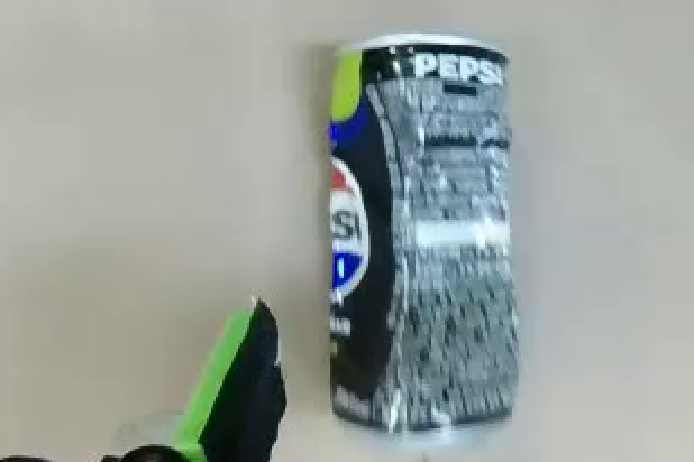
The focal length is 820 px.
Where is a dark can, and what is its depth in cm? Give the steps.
Location: (423, 283)
Edge pixels: (424, 37), (424, 431)
Apparent size = 431 - 37 = 394 px
Real size: about 10.6 cm
Distance = focal length * real size / apparent size = 820 * 10.6 / 394 = 22.1 cm
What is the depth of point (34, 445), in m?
0.218
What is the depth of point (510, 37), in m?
0.283
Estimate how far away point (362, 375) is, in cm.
21.7
